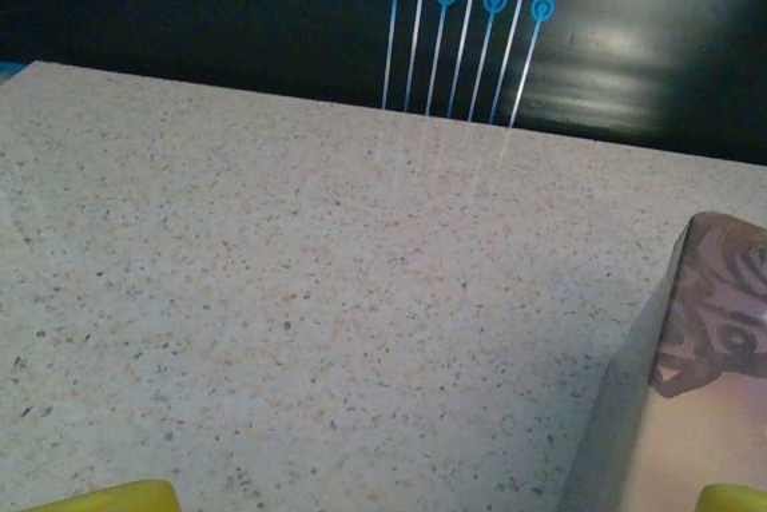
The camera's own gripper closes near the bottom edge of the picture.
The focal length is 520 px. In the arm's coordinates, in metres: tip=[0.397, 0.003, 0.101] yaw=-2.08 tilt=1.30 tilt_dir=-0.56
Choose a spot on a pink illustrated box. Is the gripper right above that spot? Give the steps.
Pink illustrated box: pixel (728, 388)
Where the gripper would land: below the picture
Error right in the picture ≈ 0.078 m
Error up in the picture ≈ 0.043 m
Picture right, in the arm's axes = (cos(yaw), sin(yaw)) = (cos(-2.08), sin(-2.08)) = (-0.487, -0.873)
Picture up, in the arm's axes = (-sin(yaw), cos(yaw)) = (0.873, -0.487)
Move = error right × picture right + error up × picture up = 0.078 × (-0.487, -0.873) + 0.043 × (0.873, -0.487) = (0.000, -0.089) m
Goal = tip + move = (0.397, 0.003) + (0.000, -0.089) = (0.397, -0.086) m
Length of the move = √(0.000² + (-0.089)²) = 0.089 m
Lined up (within 0.02 m)? 0.089 ≥ 0.02, so no
